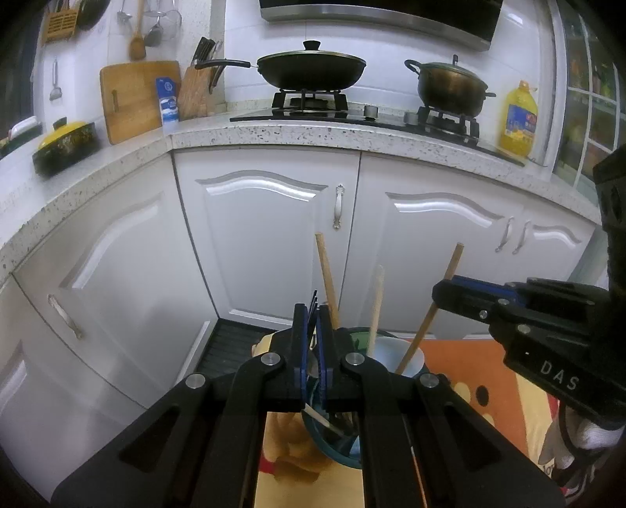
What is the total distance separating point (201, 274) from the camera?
743mm

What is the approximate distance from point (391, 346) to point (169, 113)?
3.073 ft

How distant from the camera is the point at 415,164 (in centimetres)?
43.1

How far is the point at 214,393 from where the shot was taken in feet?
0.22

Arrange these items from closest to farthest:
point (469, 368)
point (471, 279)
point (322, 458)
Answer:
point (471, 279), point (322, 458), point (469, 368)

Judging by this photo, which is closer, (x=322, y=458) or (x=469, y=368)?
(x=322, y=458)

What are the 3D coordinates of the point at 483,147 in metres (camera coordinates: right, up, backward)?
(0.455, 0.285, -0.463)

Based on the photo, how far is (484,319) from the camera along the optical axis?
0.10 m

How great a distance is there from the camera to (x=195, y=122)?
593mm

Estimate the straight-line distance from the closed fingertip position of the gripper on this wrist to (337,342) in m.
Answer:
0.04

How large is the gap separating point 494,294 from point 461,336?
84.3 cm

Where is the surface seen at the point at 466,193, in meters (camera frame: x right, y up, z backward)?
(0.349, 0.139, -0.443)

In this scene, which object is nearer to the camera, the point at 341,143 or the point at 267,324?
the point at 341,143

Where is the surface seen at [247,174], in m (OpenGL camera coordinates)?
(-0.140, 0.182, -0.508)

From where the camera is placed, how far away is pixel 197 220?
61.2cm

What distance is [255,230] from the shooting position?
0.60 metres

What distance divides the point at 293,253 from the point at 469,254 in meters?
0.47

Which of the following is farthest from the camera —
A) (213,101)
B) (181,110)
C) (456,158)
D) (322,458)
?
(213,101)

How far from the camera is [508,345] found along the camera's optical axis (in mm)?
65

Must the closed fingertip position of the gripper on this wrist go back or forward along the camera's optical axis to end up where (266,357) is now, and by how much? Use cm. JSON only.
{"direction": "back", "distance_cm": 4.8}

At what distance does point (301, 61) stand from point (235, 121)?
231mm

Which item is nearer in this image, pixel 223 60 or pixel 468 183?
pixel 468 183

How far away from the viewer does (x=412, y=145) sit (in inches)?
15.36

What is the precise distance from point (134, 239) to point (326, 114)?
529 millimetres

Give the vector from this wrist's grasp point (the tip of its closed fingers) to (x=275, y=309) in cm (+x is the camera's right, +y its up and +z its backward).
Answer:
(-11.5, -14.5, -66.6)

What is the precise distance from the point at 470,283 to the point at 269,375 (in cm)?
12.4

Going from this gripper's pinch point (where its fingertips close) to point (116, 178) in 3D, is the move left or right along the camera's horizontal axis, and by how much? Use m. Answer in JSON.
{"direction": "left", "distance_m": 0.355}
